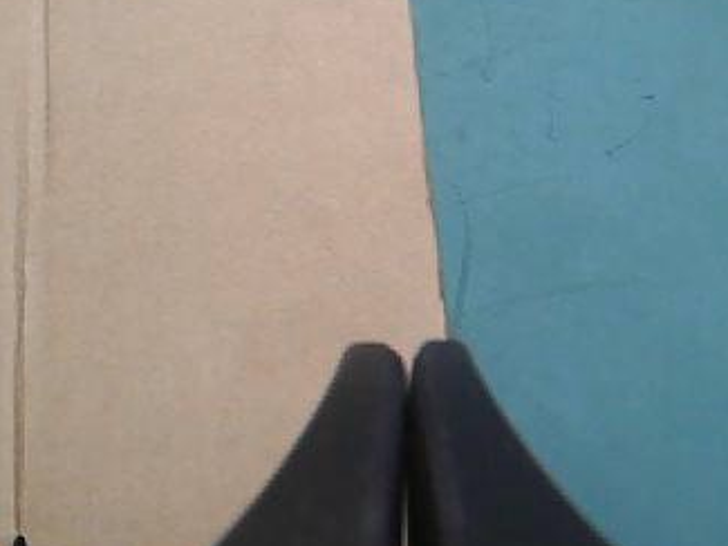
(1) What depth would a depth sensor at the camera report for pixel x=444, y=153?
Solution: The depth is 286 millimetres.
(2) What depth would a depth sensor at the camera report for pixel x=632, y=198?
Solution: The depth is 282 millimetres.
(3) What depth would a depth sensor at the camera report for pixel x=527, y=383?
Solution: The depth is 273 millimetres.
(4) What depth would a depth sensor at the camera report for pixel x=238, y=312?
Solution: The depth is 277 millimetres.
